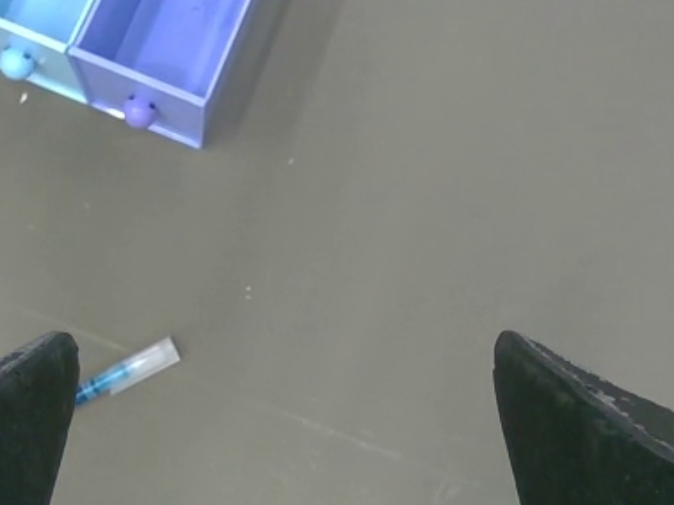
the purple-blue bin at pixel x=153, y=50 approach-axis distance ahead of gripper ... 11.7 in.
hand lateral shift for the purple-blue bin ... Left 3.5 in.
